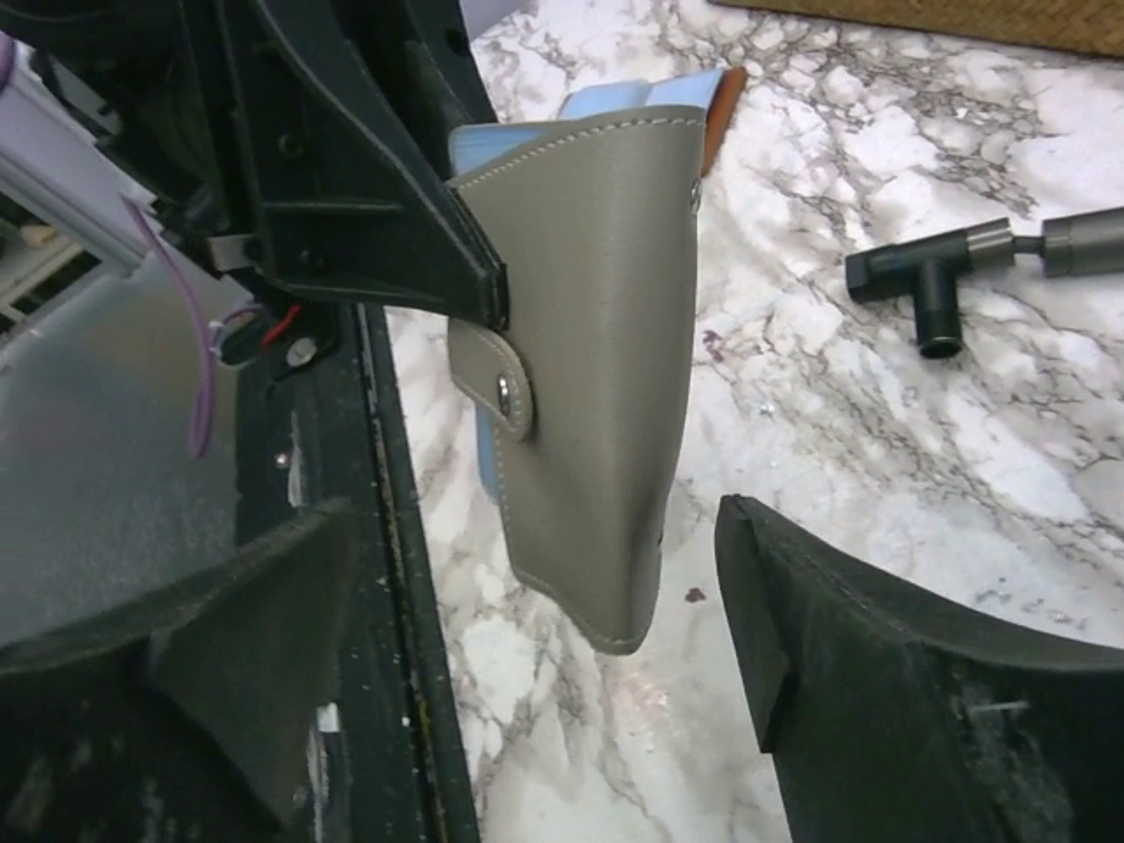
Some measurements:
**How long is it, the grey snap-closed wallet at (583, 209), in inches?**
4.0 in.

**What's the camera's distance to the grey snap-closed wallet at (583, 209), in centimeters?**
I'd estimate 12.5 cm.

